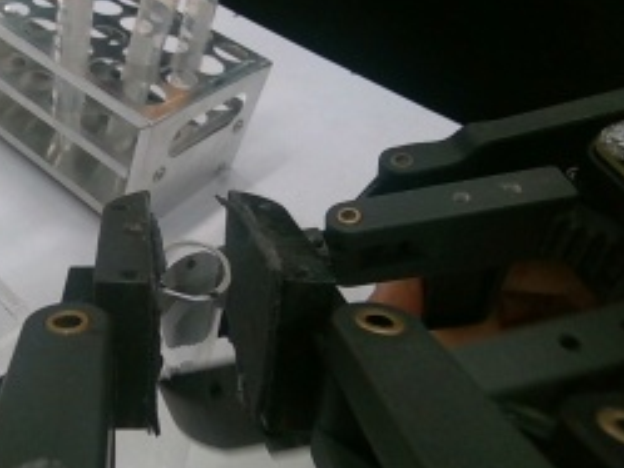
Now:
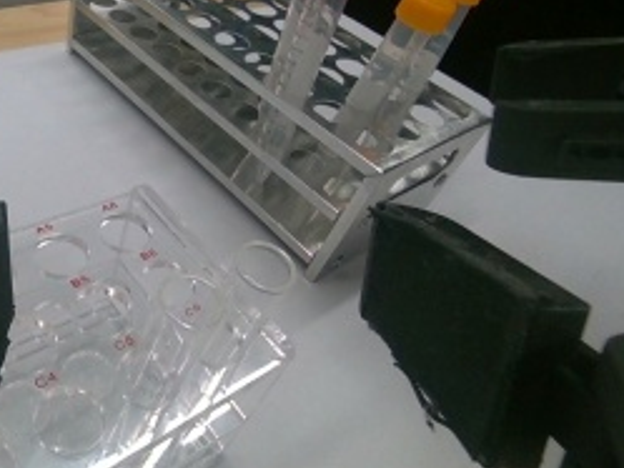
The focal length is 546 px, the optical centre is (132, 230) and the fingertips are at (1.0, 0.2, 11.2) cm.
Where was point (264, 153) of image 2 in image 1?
[55, 120]
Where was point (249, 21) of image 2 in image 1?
out of view
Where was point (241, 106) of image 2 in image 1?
[32, 76]
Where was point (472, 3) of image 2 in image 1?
out of view
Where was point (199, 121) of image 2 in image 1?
out of view
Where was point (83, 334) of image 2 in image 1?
out of view
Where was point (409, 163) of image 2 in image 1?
[183, 113]
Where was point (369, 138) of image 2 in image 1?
[157, 92]
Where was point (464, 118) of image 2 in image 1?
[244, 63]
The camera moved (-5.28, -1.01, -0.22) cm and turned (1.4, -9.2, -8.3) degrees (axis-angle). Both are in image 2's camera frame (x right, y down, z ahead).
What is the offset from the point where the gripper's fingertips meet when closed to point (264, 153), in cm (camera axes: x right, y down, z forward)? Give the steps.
In image 1: (55, 120)
Lens distortion: small
Corrected for the turn = (55, 120) rotated by (-1.4, 9.2, 8.3) degrees = (159, 131)
Shift in x = 159 - 264 = -105 px
Pixels from centre = 159 - 132 = 27 px
Depth = (focal length * move right - pixels from centre * move ahead) / shift = (546 * (-5.28) - 27 * (-0.22)) / (-105) = (-2882.88 - (-5.94)) / (-105) = -2876.94 / (-105) = 27.4 cm
Right of the camera = (x - centre x) * depth / focal length = (264 - 132) * 27.4 / 546 = 6.6 cm
Down from the camera = (y - centre y) * depth / focal length = (153 - 230) * 27.4 / 546 = -3.9 cm
From the fingertips = (right, down, depth) - fingertips = (6.6, -3.9, 27.4) - (1.0, 0.2, 11.2) = (5.6, -4.1, 16.2) cm
Between the fingers? no
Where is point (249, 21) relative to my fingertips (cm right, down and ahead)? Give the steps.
In image 1: out of view, so can't triangulate
Estimated depth ~ 30.8 cm
Right of the camera = (x - centre x) * depth / focal length = (249 - 132) * 30.8 / 546 = 6.6 cm
Down from the camera = (y - centre y) * depth / focal length = (21 - 230) * 30.8 / 546 = -11.8 cm
From the fingertips = (right, down, depth) - fingertips = (6.6, -11.8, 30.8) - (1.0, 0.2, 11.2) = (5.6, -12.0, 19.6) cm
Between the fingers? no
